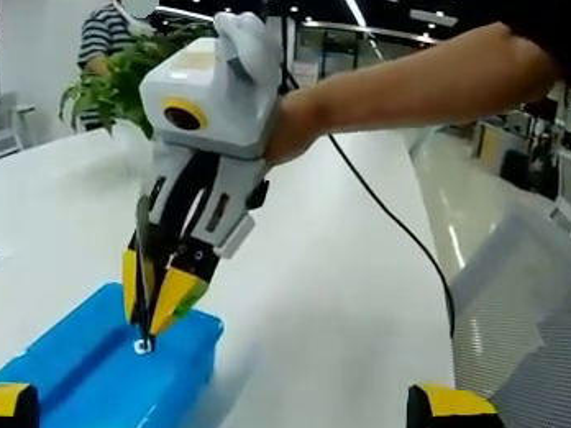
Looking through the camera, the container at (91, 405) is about 212 millimetres away.
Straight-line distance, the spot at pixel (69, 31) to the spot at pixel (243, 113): 3289 millimetres.
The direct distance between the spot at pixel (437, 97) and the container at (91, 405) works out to 370 millimetres.
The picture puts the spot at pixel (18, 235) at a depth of 427 millimetres.
